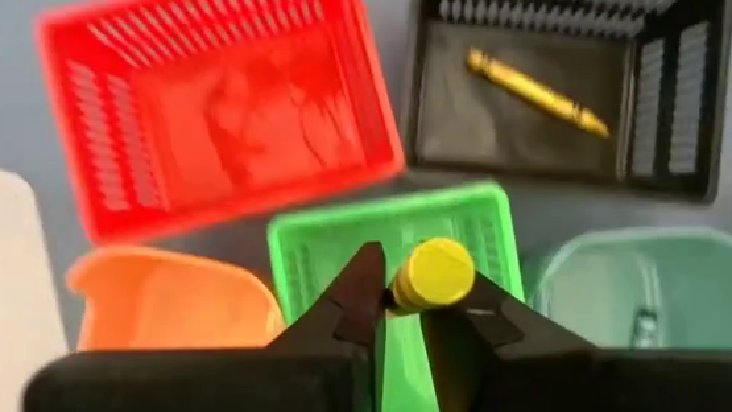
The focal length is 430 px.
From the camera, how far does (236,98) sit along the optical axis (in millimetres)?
250

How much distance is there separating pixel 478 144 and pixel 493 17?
0.072 meters

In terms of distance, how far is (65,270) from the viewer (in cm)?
25.1

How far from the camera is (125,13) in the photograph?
202mm

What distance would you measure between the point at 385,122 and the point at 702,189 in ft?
0.515

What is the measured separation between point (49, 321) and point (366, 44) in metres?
0.230

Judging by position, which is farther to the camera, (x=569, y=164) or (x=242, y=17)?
(x=569, y=164)

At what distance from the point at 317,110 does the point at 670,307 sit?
234 millimetres

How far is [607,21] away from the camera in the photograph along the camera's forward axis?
23.7 cm

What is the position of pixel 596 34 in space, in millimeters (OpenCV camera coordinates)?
(135, -100, 250)

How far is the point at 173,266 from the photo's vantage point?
249 mm

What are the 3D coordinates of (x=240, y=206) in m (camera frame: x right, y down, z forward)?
(-0.058, 0.000, 0.197)

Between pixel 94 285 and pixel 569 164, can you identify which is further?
pixel 569 164

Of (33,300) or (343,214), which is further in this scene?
(33,300)

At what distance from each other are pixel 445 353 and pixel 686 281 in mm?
222

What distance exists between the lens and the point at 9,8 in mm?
249

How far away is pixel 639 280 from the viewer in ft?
0.842

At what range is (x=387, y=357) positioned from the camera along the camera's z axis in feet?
0.834

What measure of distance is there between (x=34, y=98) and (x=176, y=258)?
152 mm

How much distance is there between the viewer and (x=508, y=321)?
0.220ft

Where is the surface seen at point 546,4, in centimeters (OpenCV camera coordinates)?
(9.7, -10.8, 22.8)
